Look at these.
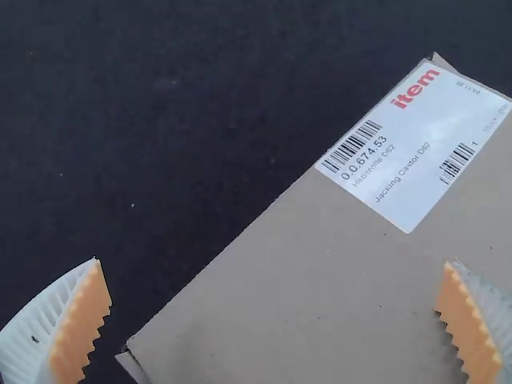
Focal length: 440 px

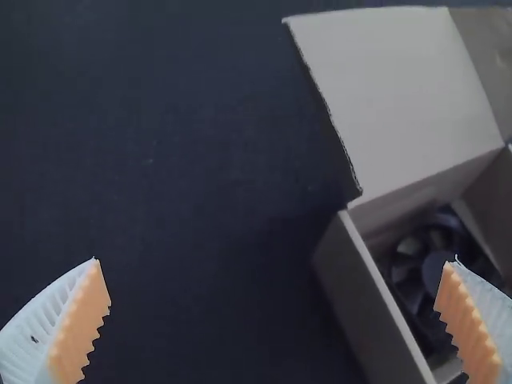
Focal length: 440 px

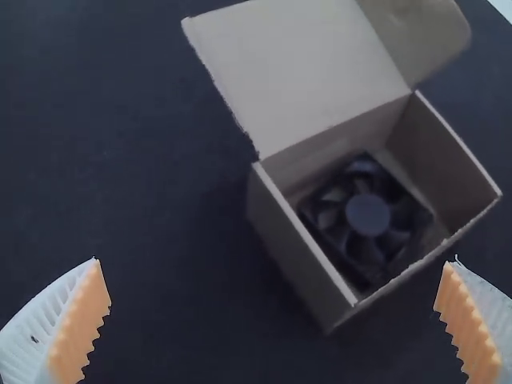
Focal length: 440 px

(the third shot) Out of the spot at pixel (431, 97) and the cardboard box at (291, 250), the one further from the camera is the spot at pixel (431, 97).
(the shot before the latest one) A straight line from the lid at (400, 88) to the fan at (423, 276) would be 14.3cm long.
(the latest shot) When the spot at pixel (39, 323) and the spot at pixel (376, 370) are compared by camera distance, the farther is the spot at pixel (376, 370).
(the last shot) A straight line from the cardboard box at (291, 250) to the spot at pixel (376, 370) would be 13.0cm long.
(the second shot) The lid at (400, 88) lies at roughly 29.4cm from the camera.
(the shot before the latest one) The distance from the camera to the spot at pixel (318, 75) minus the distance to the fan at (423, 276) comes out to -4.9cm.
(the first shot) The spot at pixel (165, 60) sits 27.6cm from the camera.
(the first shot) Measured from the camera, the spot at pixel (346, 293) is 14.0cm away.
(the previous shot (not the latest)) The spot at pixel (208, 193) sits 36.4cm from the camera.
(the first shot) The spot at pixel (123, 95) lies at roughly 27.0cm from the camera.
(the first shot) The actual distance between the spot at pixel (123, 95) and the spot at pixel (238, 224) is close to 11.8cm.
